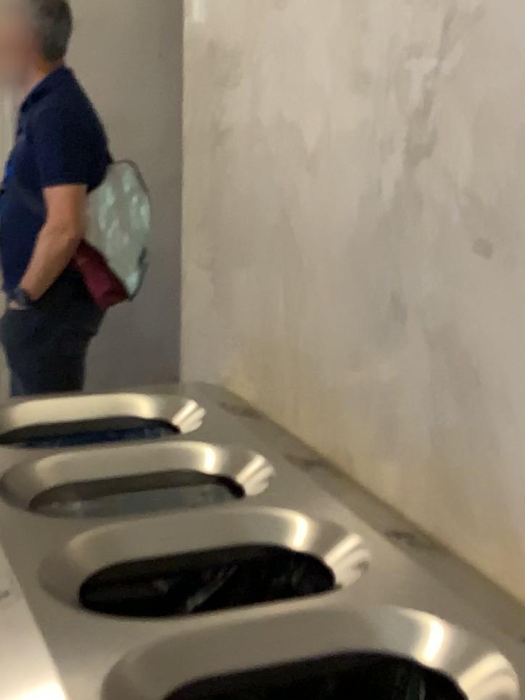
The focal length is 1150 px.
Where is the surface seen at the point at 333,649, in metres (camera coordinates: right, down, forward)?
(0.07, 0.30, 1.19)

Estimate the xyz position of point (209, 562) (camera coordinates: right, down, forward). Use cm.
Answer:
(-6, 25, 140)

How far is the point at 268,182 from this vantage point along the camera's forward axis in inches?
70.8

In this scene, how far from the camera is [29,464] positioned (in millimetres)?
1659

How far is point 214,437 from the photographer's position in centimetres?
186

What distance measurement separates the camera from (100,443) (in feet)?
5.91

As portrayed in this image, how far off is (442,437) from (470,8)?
0.50m

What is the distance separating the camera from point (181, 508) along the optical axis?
1528 millimetres

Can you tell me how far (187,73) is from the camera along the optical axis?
2.07m

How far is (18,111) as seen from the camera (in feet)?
9.55

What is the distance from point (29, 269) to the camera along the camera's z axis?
116 inches

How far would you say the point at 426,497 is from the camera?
144 cm

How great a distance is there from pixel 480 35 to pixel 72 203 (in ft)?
5.97

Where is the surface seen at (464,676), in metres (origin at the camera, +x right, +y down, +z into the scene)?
(0.19, 0.31, 1.15)

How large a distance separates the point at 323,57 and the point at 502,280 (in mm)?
507
